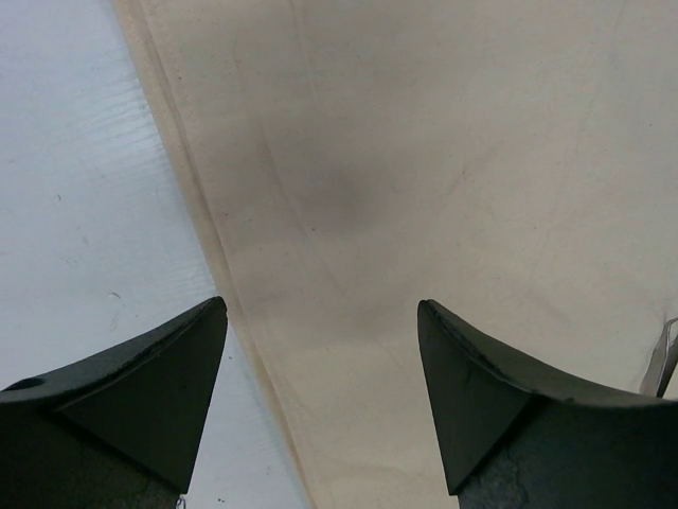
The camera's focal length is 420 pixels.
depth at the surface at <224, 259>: 8 in
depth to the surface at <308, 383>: 10 in
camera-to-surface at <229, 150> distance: 8 in
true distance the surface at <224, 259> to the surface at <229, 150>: 2 in
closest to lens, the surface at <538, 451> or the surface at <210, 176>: The surface at <538, 451>
